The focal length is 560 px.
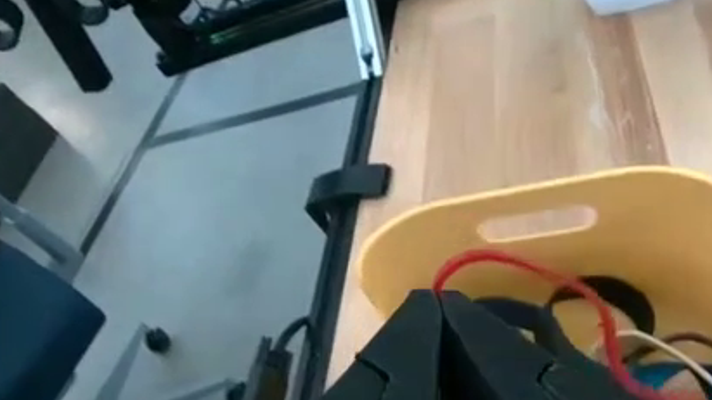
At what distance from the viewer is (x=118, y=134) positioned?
2488 millimetres

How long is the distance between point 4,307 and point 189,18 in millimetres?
750

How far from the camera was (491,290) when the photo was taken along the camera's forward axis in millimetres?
256

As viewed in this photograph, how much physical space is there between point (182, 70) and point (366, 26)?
0.256 m

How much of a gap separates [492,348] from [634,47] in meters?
0.337

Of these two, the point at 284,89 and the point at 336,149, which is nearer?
the point at 336,149

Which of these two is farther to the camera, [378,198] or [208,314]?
[208,314]

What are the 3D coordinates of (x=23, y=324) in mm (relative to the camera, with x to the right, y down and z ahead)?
(-572, 215, 977)

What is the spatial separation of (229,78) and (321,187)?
6.876ft

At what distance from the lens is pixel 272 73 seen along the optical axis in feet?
7.336

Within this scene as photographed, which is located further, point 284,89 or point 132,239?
point 284,89

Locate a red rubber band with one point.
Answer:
(586, 293)

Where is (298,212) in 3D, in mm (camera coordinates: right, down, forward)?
(-163, 35, 1625)

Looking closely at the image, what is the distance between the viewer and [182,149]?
216.6cm

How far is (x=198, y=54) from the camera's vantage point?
1.998 ft

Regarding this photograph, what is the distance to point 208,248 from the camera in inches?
67.30

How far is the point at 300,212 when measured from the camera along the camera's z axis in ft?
5.332

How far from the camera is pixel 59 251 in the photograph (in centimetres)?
119.2
